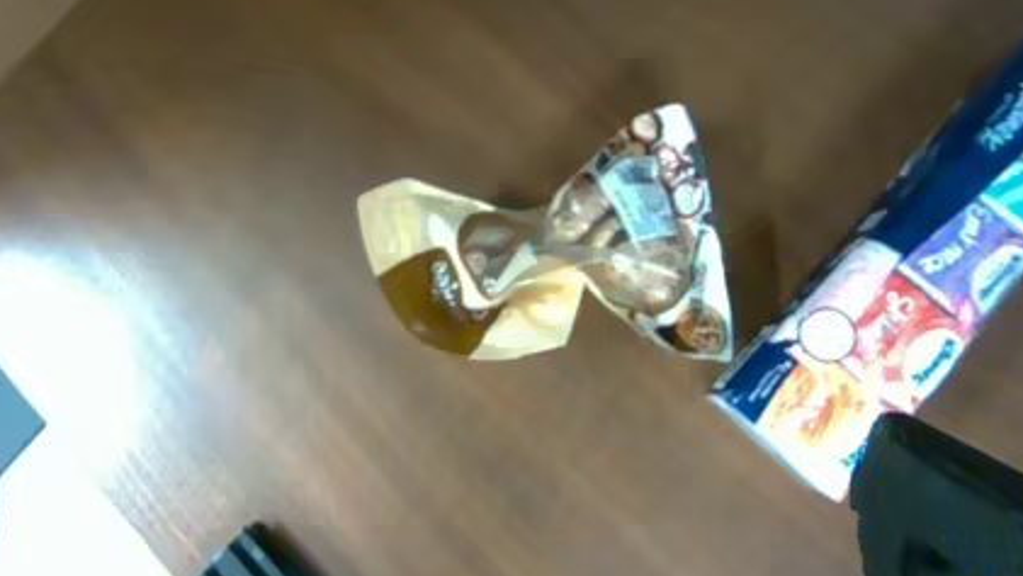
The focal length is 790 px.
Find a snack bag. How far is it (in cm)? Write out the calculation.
Location: (484, 268)
Opposite edges: (392, 308), (715, 227)
Apparent span = sqrt((715 - 392)^2 + (308 - 227)^2) = 333 px
Real span ≈ 18.4 cm
Depth = focal length * real span / apparent span = 790 * 18.4 / 333 = 43.7 cm
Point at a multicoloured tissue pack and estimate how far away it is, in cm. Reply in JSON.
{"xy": [856, 356], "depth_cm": 39.1}
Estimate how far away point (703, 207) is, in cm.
43.9
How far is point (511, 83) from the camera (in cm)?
51.5
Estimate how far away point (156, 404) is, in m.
0.504
